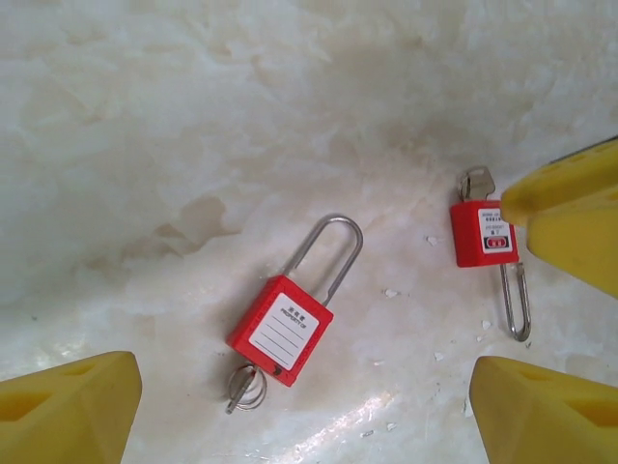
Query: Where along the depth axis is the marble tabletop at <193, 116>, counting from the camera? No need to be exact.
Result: 9 in
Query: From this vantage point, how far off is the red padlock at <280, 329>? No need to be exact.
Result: 8 in
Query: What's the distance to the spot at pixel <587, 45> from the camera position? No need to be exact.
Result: 15 in
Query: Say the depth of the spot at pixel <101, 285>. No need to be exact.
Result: 7 in
